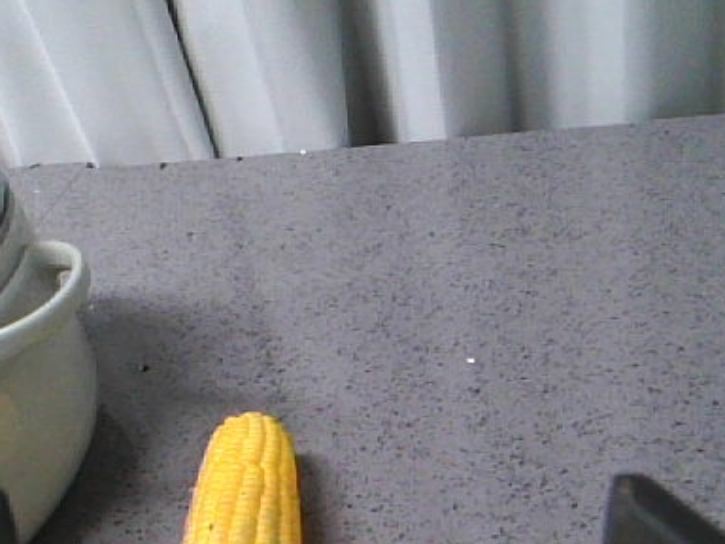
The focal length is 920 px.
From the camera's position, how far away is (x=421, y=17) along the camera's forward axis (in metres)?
0.66

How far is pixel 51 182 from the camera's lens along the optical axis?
0.74m

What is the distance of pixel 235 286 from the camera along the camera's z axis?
56.7cm

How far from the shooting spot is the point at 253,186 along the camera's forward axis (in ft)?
2.20

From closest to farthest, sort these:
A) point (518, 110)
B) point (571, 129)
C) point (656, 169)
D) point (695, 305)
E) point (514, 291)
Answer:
point (695, 305)
point (514, 291)
point (656, 169)
point (571, 129)
point (518, 110)

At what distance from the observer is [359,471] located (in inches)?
16.54

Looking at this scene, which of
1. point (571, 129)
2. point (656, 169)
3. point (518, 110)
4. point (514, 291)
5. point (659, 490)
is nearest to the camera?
point (659, 490)

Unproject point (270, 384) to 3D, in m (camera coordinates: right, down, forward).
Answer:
(-0.048, 0.059, 0.483)

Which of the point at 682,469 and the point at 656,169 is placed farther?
the point at 656,169

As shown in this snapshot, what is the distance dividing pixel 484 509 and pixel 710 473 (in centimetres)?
9.3

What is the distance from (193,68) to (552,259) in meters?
0.33

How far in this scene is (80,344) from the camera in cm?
42.3

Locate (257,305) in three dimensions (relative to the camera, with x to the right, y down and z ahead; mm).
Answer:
(-62, 20, 545)

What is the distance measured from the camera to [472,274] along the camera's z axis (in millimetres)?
533

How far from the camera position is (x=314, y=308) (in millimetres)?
534

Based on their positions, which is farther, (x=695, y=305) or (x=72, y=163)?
(x=72, y=163)

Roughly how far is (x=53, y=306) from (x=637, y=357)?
0.27 m

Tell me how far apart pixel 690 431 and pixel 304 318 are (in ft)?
0.70

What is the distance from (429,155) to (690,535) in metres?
0.57

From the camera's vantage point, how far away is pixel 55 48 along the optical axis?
2.267 ft

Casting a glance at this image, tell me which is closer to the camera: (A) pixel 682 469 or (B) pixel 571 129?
(A) pixel 682 469

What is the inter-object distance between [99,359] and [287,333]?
112 mm

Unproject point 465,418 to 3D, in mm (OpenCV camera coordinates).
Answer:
(48, 69, 438)
